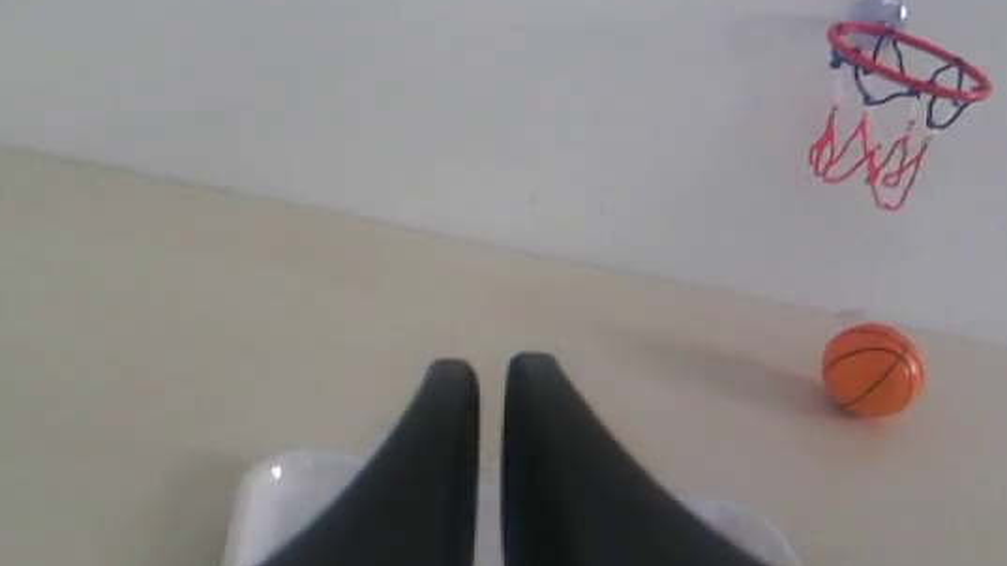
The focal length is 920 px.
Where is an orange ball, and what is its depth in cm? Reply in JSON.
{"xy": [872, 372], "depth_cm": 58.0}
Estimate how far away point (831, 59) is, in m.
0.652
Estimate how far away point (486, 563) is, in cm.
40.9
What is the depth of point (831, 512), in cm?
49.5
